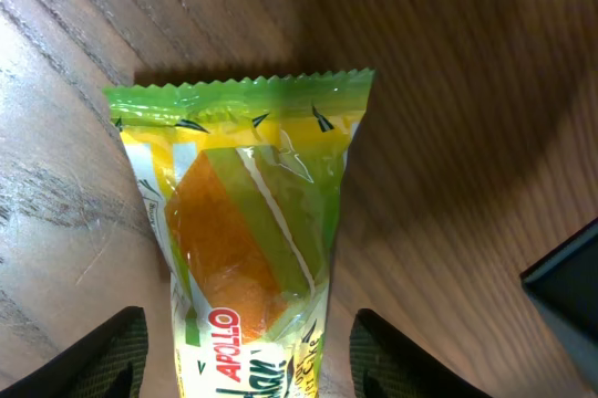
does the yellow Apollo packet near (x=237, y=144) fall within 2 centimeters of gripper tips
No
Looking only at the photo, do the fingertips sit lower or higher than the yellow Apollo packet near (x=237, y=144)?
Lower
